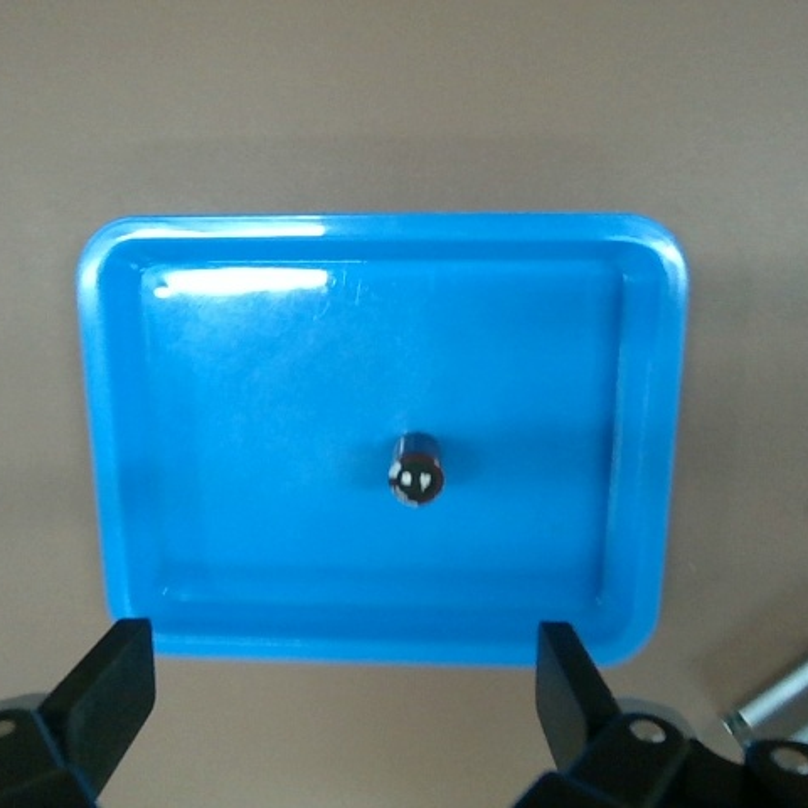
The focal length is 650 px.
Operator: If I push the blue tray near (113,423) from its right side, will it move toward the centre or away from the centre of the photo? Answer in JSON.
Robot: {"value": "away from the centre"}
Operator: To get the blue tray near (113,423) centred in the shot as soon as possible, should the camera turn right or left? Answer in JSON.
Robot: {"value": "left"}
